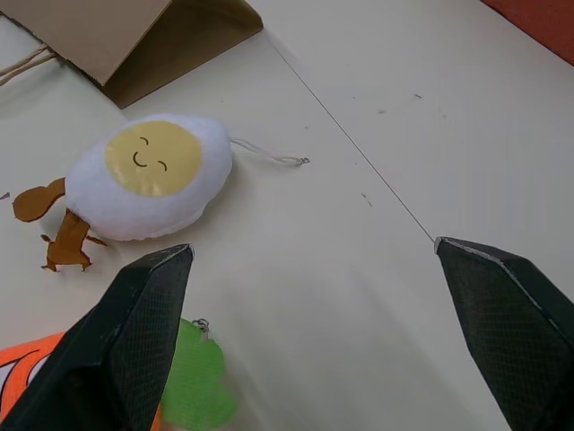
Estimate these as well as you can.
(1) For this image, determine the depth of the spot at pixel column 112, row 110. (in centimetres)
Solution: I'd say 25.9 cm.
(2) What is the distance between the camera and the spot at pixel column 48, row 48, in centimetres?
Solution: Estimated at 26.8 cm.
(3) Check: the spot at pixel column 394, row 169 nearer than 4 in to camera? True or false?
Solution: false
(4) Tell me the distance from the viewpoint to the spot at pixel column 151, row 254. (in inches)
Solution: It's about 3.5 in away.
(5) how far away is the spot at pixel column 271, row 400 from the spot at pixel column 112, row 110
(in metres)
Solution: Around 0.225 m.
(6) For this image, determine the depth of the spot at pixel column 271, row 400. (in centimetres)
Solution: 17.7 cm from the camera.
